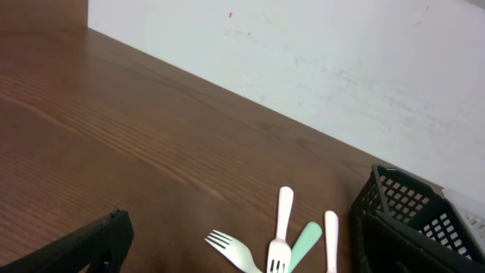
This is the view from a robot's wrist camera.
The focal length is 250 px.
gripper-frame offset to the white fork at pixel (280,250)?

Right by 4.5 centimeters, then down by 18.5 centimeters, then forward by 13.8 centimeters

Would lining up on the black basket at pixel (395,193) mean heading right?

Yes

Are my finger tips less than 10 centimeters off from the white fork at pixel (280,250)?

No

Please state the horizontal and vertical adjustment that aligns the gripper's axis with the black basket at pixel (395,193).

Right by 23.1 centimeters, then down by 17.2 centimeters

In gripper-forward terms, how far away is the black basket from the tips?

22.9 centimeters

